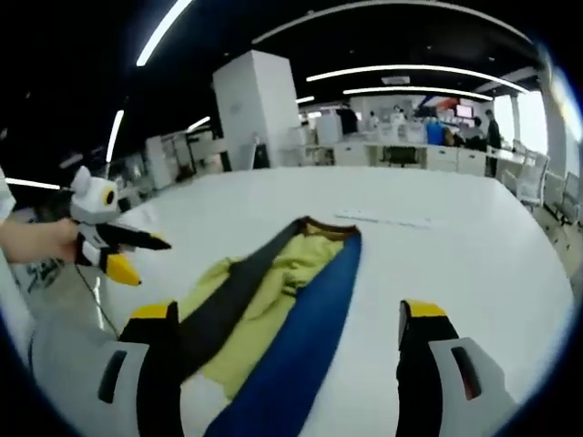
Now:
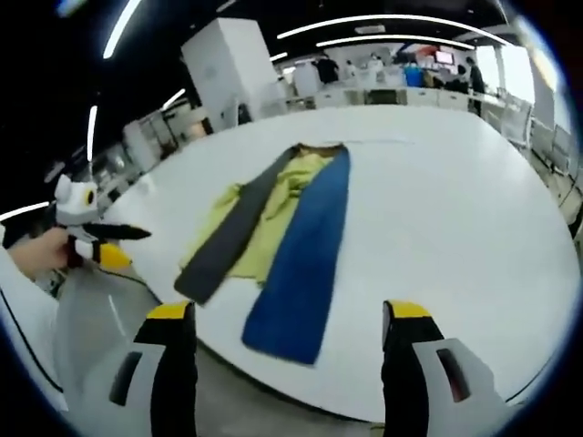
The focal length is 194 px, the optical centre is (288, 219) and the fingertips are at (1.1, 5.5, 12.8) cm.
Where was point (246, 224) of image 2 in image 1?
[228, 315]
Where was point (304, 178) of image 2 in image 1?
[303, 276]
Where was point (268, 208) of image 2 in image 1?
[254, 305]
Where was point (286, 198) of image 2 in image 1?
[277, 296]
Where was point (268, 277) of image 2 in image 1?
[240, 391]
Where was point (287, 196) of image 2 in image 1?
[279, 293]
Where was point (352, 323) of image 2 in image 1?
out of view
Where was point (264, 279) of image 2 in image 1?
[234, 394]
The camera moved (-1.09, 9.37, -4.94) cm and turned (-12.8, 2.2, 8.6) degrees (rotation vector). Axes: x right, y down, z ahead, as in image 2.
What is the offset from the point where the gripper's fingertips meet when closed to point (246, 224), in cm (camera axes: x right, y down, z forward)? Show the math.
Match in image 1: (228, 315)
Lens distortion: too large to triangulate
Depth ≈ 33.0 cm
Right of the camera = (x - centre x) * depth / focal length = (246 - 288) * 33.0 / 194 = -7.1 cm
Down from the camera = (y - centre y) * depth / focal length = (224 - 219) * 33.0 / 194 = 0.9 cm
Offset = (right, down, depth) - fingertips = (-7.1, 0.9, 33.0) - (1.1, 5.5, 12.8) = (-8.2, -4.6, 20.2) cm
Between the fingers? no
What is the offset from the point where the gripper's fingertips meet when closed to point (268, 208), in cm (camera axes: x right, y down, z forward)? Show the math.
Match in image 1: (254, 305)
Lens distortion: too large to triangulate
Depth ≈ 35.2 cm
Right of the camera = (x - centre x) * depth / focal length = (268 - 288) * 35.2 / 194 = -3.6 cm
Down from the camera = (y - centre y) * depth / focal length = (208 - 219) * 35.2 / 194 = -2.0 cm
Offset = (right, down, depth) - fingertips = (-3.6, -2.0, 35.2) - (1.1, 5.5, 12.8) = (-4.7, -7.5, 22.4) cm
Between the fingers? no
